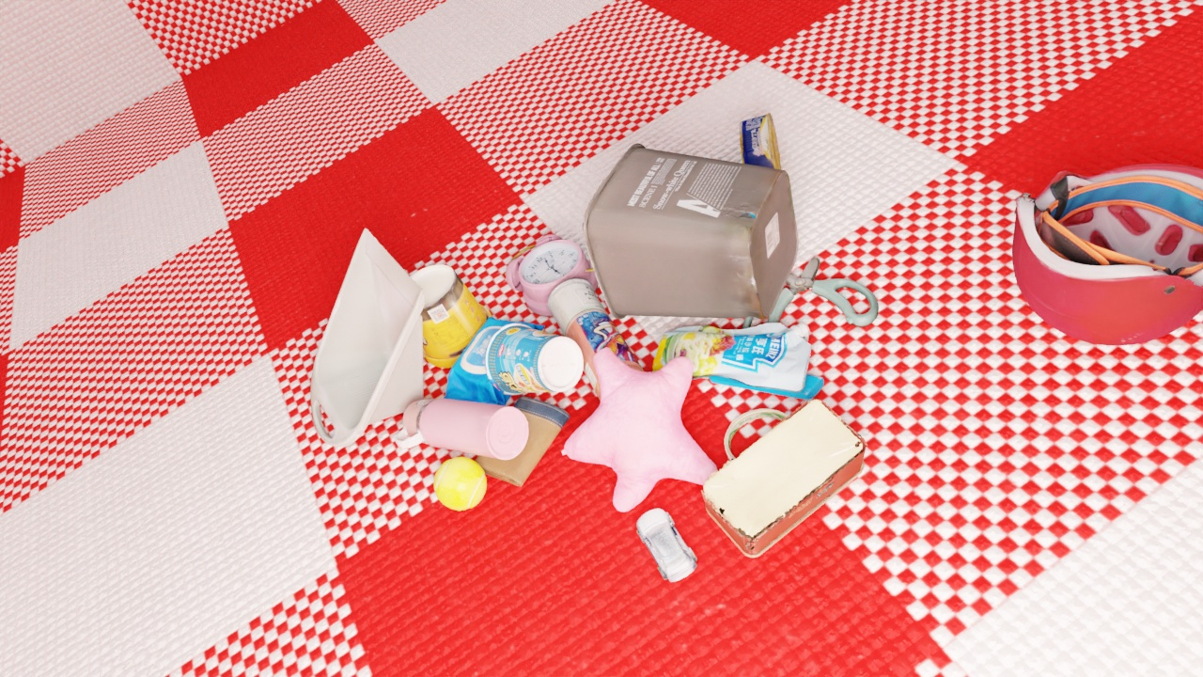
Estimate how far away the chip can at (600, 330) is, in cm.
114.9
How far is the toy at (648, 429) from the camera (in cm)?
101.3
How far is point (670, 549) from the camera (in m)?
0.92
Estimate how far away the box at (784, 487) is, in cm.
90.9
